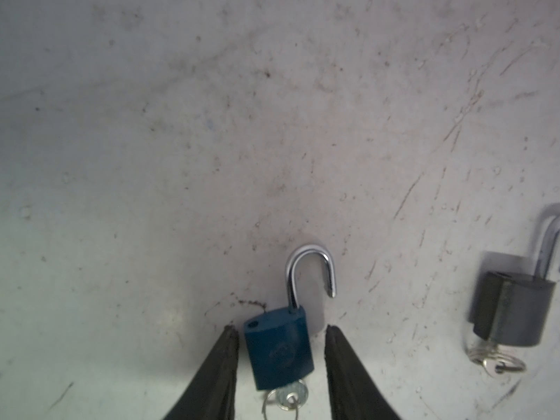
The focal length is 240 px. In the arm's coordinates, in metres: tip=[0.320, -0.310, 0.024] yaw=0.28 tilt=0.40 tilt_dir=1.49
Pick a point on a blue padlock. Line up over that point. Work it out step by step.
Blue padlock: pixel (278, 349)
Where the gripper would land: (282, 343)
Error right in the picture ≈ -0.002 m
Error up in the picture ≈ 0.000 m
Picture right, in the arm's axes = (cos(yaw), sin(yaw)) = (cos(0.28), sin(0.28)) = (0.961, 0.276)
Picture up, in the arm's axes = (-sin(yaw), cos(yaw)) = (-0.276, 0.961)
Move = error right × picture right + error up × picture up = -0.002 × (0.961, 0.276) + 0.000 × (-0.276, 0.961) = (-0.002, -0.001) m
Goal = tip + move = (0.320, -0.310) + (-0.002, -0.001) = (0.318, -0.311) m
Length of the move = √((-0.002)² + (-0.001)²) = 0.002 m
Lined up before the move (within 0.02 m)? 0.002 < 0.02, so yes
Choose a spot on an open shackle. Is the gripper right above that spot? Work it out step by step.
Open shackle: pixel (312, 269)
Where the gripper would land: (282, 343)
Error right in the picture ≈ 0.014 m
Error up in the picture ≈ 0.025 m
Picture right, in the arm's axes = (cos(yaw), sin(yaw)) = (cos(0.28), sin(0.28)) = (0.961, 0.276)
Picture up, in the arm's axes = (-sin(yaw), cos(yaw)) = (-0.276, 0.961)
Move = error right × picture right + error up × picture up = 0.014 × (0.961, 0.276) + 0.025 × (-0.276, 0.961) = (0.007, 0.028) m
Goal = tip + move = (0.320, -0.310) + (0.007, 0.028) = (0.327, -0.282) m
Length of the move = √(0.007² + 0.028²) = 0.029 m
Lined up (within 0.02 m)? 0.029 ≥ 0.02, so no
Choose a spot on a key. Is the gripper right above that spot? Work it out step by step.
Key: pixel (292, 396)
Where the gripper would land: (282, 343)
Error right in the picture ≈ 0.005 m
Error up in the picture ≈ -0.030 m
Picture right, in the arm's axes = (cos(yaw), sin(yaw)) = (cos(0.28), sin(0.28)) = (0.961, 0.276)
Picture up, in the arm's axes = (-sin(yaw), cos(yaw)) = (-0.276, 0.961)
Move = error right × picture right + error up × picture up = 0.005 × (0.961, 0.276) + (-0.030) × (-0.276, 0.961) = (0.013, -0.027) m
Goal = tip + move = (0.320, -0.310) + (0.013, -0.027) = (0.333, -0.337) m
Length of the move = √(0.013² + (-0.027)²) = 0.030 m
Lined up (within 0.02 m)? 0.030 ≥ 0.02, so no
